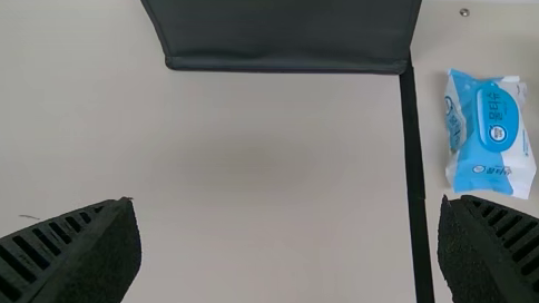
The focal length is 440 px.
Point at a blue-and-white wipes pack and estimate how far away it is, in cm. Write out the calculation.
Location: (491, 158)
Opposite edges: (488, 79), (491, 189)
Apparent span = sqrt((491 - 488)^2 + (189 - 79)^2) = 110 px
Physical span: about 12.1 cm
Depth = focal length * physical span / apparent span = 440 * 12.1 / 110 = 48.4 cm
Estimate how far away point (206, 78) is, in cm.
53.8
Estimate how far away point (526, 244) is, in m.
0.089
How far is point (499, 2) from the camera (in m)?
0.602
